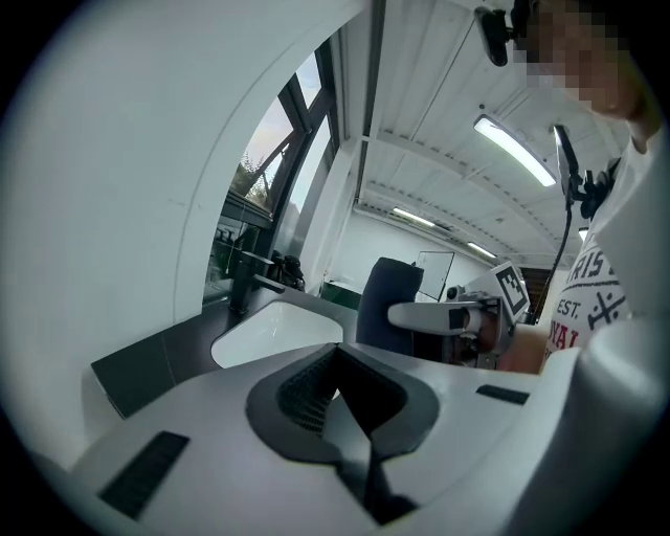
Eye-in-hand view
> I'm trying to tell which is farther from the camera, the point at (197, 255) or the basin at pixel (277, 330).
the basin at pixel (277, 330)
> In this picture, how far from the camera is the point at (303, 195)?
~191 centimeters
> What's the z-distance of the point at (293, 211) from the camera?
~186 centimeters
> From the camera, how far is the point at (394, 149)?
~194 centimeters
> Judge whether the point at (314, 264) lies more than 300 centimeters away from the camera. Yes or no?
no
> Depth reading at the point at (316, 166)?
~192 centimeters
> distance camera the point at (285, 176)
~109 centimeters
